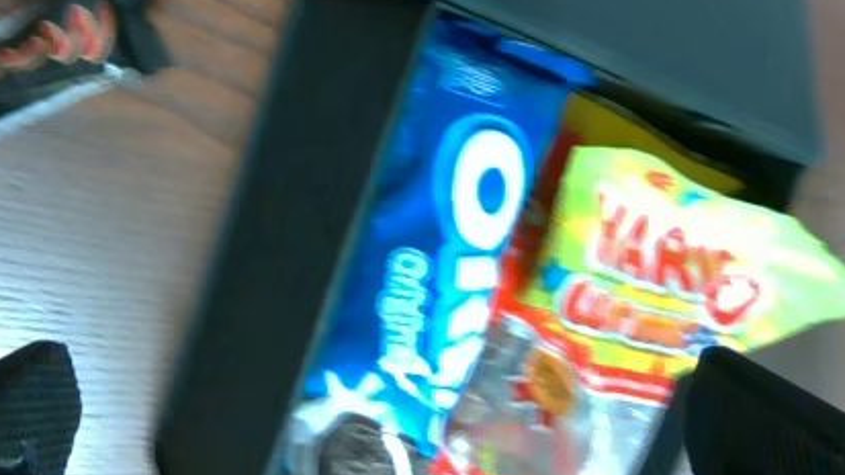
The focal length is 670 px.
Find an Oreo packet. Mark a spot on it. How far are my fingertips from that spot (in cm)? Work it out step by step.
Where the fingertips would meet: at (368, 379), depth ≈ 9.5 cm
Oreo packet: at (496, 82), depth ≈ 17.6 cm
Forward = object depth − fingertip depth = 17.6 − 9.5 = 8.1 cm
Right of the fingertips ≈ 3.3 cm
Down from the fingertips ≈ -5.0 cm
Total distance = √(forward² + right² + down²) = √(8.1² + 3.3² + (-5.0)²) = 10.1 cm
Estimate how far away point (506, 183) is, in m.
0.178
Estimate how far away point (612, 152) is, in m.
0.202
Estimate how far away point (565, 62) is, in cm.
18.8
